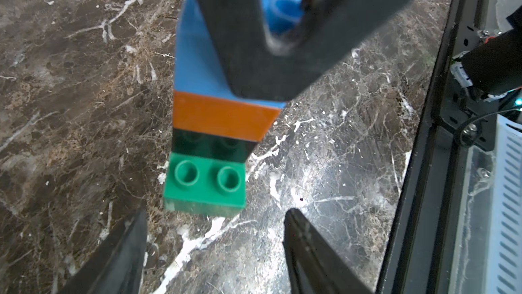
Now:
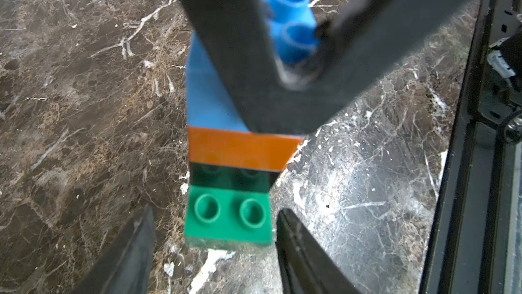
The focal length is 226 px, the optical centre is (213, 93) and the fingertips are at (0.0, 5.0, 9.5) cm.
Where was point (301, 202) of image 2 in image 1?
[277, 194]
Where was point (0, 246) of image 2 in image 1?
out of view
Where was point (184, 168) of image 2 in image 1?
[163, 157]
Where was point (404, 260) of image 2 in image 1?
[368, 251]
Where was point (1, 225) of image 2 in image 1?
out of view
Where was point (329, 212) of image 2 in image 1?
[302, 205]
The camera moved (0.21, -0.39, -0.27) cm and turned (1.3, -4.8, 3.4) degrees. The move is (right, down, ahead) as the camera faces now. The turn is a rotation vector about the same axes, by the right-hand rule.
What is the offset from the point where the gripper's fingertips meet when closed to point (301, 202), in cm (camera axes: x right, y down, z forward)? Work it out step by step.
Same point in image 1: (277, 194)
Lens distortion: small
Corrected for the turn = (277, 194) rotated by (-1.3, 4.8, -3.4) degrees = (305, 199)
Disparity in x = 305 − 301 = 4 px, too small to triangulate
Estimated depth ≈ 22.7 cm
Right of the camera ≈ 9.0 cm
Down from the camera ≈ 10.2 cm
From the fingertips = (right, down, depth) − fingertips = (9.0, 10.2, 22.7) − (0.0, 5.0, 9.5) = (9.0, 5.2, 13.2) cm
Between the fingers? no
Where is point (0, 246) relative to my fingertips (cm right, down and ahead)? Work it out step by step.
Same point in image 1: out of view, so can't triangulate
Estimated depth ≈ 20.5 cm
Right of the camera ≈ -19.4 cm
Down from the camera ≈ 13.1 cm
From the fingertips = (right, down, depth) − fingertips = (-19.4, 13.1, 20.5) − (0.0, 5.0, 9.5) = (-19.4, 8.1, 11.0) cm
Between the fingers? no
